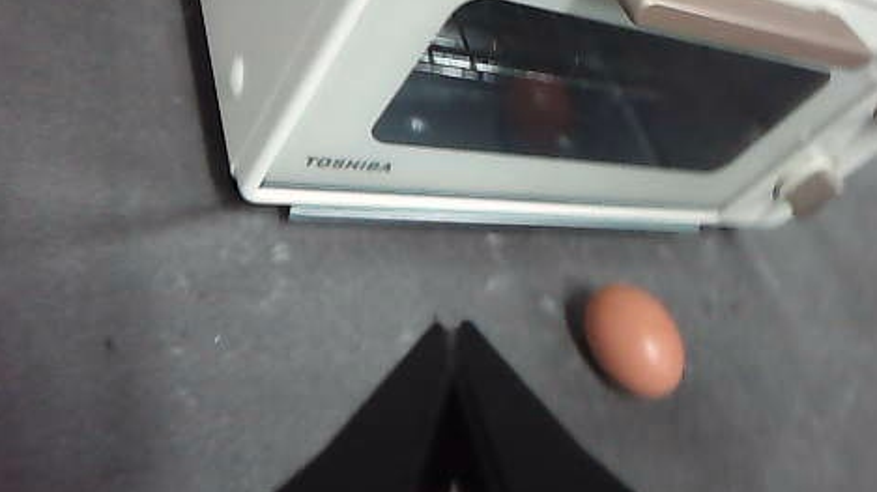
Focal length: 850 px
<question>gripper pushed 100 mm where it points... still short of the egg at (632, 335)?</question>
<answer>yep</answer>
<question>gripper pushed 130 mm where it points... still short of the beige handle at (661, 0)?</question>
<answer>yep</answer>
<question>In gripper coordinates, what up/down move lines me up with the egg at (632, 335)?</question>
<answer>down 166 mm</answer>
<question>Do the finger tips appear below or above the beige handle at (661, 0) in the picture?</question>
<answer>below</answer>
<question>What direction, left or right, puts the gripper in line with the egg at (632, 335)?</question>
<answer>right</answer>
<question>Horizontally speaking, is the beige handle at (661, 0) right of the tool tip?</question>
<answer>yep</answer>
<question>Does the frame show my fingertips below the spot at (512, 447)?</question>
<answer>nope</answer>
